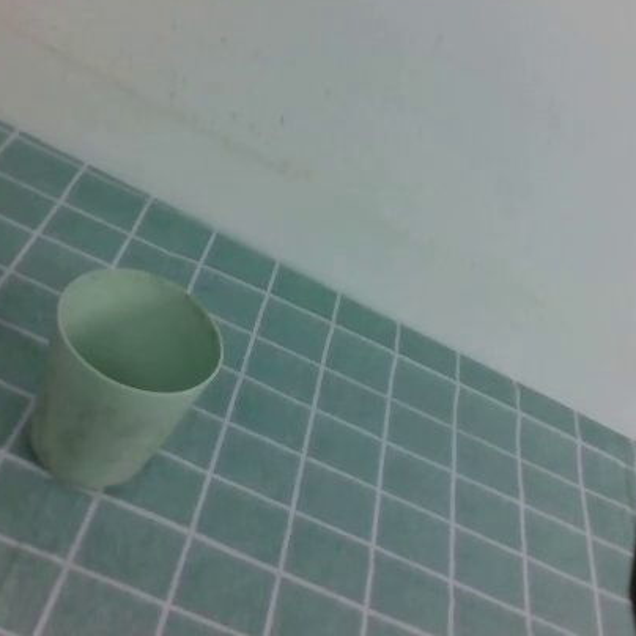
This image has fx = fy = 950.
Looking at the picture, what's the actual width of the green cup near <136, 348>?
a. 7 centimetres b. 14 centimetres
a
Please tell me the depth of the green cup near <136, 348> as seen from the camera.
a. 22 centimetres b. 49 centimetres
b
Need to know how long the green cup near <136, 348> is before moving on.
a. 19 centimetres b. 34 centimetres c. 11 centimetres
c
